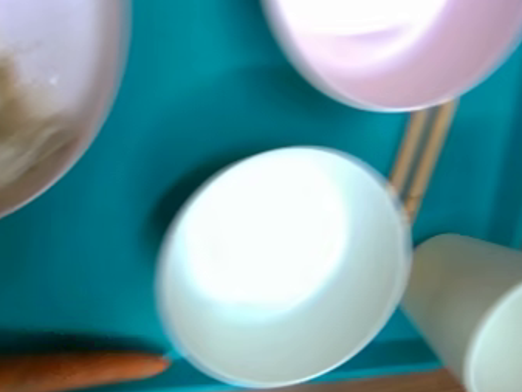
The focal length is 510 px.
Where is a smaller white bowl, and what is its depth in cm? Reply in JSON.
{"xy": [285, 259], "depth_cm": 27.6}
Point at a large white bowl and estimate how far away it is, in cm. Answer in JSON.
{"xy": [62, 27], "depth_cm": 21.4}
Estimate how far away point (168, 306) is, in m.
0.23
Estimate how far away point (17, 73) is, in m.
0.22
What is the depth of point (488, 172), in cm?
28.5
